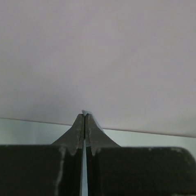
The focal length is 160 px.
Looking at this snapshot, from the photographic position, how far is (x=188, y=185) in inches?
1.26

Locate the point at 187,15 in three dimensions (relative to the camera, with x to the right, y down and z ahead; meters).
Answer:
(0.072, -0.067, 0.136)

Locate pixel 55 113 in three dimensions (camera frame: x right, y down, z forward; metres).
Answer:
(-0.077, 0.028, 0.287)

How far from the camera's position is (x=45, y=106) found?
261mm

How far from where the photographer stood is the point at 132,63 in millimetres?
183

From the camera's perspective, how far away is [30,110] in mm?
271

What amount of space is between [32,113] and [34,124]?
0.044 meters

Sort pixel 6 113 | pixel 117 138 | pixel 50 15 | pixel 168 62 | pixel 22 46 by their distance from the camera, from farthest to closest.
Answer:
1. pixel 117 138
2. pixel 6 113
3. pixel 168 62
4. pixel 22 46
5. pixel 50 15

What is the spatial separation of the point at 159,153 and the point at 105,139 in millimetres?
56

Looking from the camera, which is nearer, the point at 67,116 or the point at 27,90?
the point at 27,90

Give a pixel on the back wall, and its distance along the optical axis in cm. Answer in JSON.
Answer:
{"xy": [85, 53], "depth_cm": 16.3}

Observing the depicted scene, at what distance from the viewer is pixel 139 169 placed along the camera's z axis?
0.033 m

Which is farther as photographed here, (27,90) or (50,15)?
(27,90)

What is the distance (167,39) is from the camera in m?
0.156

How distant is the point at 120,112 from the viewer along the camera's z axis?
304mm

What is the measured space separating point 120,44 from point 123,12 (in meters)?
0.034

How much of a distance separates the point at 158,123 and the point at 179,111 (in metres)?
0.069

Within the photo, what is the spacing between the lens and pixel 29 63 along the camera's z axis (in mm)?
170
